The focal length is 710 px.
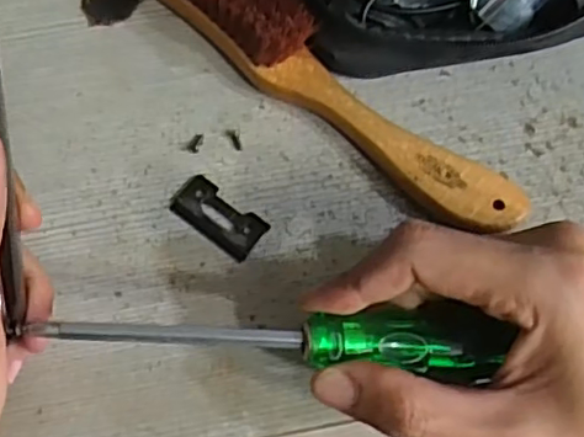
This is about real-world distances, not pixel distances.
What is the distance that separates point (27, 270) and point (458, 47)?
0.679ft

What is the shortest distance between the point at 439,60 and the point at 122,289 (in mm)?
174

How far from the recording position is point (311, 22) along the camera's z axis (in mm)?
306

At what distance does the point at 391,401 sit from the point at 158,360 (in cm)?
9.8

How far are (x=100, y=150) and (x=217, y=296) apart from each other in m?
0.087

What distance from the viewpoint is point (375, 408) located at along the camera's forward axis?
0.802 feet

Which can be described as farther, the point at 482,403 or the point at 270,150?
the point at 270,150

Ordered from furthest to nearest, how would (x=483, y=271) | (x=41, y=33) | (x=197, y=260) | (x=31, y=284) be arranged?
(x=41, y=33) > (x=197, y=260) > (x=31, y=284) > (x=483, y=271)

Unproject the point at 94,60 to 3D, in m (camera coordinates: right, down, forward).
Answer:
(-0.096, -0.076, 0.335)

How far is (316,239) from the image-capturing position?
0.311 meters

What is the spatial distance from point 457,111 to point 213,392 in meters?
0.171

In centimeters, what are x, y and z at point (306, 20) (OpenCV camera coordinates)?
(0.6, -8.6, 30.7)

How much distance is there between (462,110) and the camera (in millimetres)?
341

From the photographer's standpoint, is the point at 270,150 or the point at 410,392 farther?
the point at 270,150

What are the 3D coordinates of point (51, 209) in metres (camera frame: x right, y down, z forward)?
(-0.107, -0.004, 0.306)

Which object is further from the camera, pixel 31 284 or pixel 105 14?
pixel 105 14

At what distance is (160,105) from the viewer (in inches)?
12.94

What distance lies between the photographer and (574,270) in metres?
0.229

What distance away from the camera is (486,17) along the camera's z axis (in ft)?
1.082

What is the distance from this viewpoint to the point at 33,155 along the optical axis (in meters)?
0.313

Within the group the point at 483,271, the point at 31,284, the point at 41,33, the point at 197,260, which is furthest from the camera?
the point at 41,33

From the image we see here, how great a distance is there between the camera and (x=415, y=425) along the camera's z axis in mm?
238

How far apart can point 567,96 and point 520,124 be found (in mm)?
28
